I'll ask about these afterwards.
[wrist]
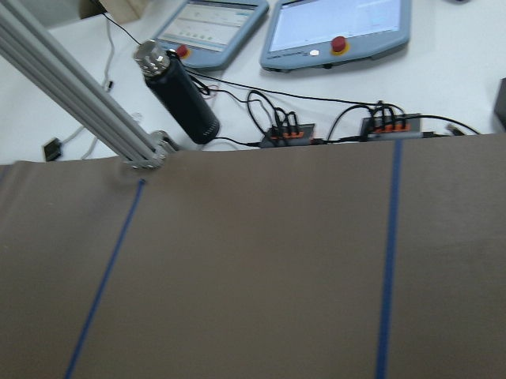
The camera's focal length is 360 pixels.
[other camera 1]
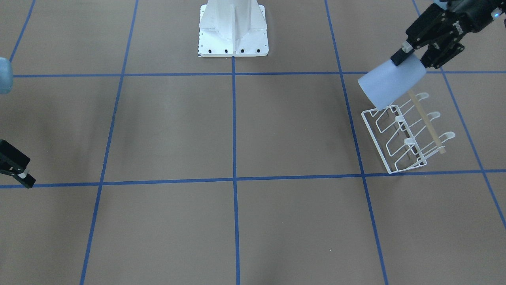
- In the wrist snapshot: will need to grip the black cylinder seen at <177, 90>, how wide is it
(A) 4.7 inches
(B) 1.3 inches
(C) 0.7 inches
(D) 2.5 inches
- D
